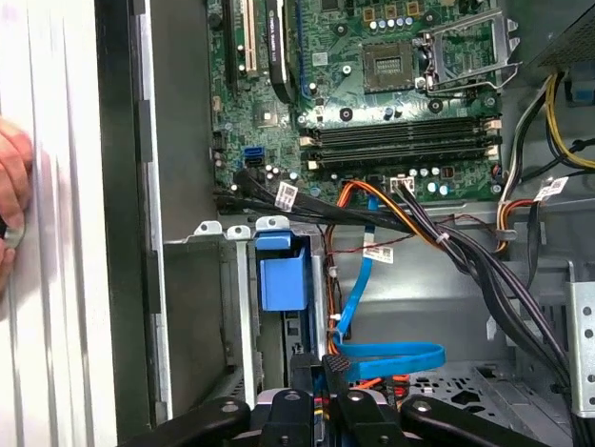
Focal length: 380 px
Pick the farther one: the spot at x=371, y=399 or the spot at x=422, y=346.
(A) the spot at x=371, y=399
(B) the spot at x=422, y=346
(B)

Depth to the spot at x=537, y=185, please.
(A) 196 millimetres
(B) 316 millimetres
(B)

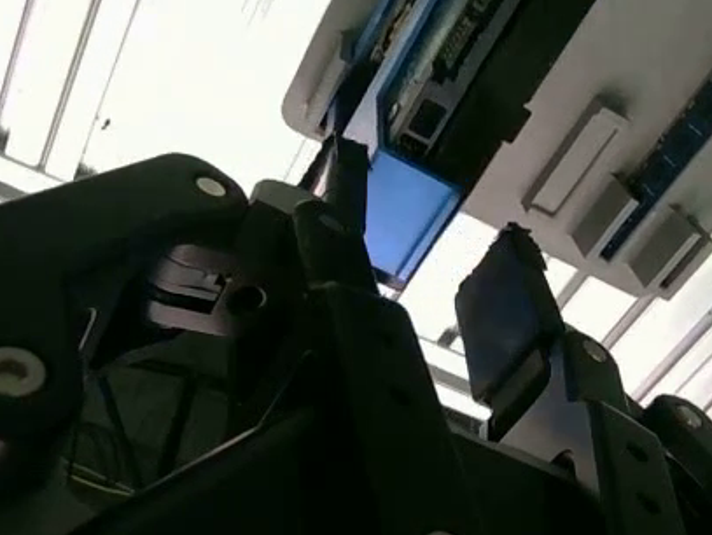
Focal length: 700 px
Pick the farther one: the disk at x=410, y=214 or the spot at x=266, y=93.
(A) the spot at x=266, y=93
(B) the disk at x=410, y=214
(A)

Depth to the spot at x=226, y=460, please.
(A) 74 millimetres
(B) 45 millimetres
(A)

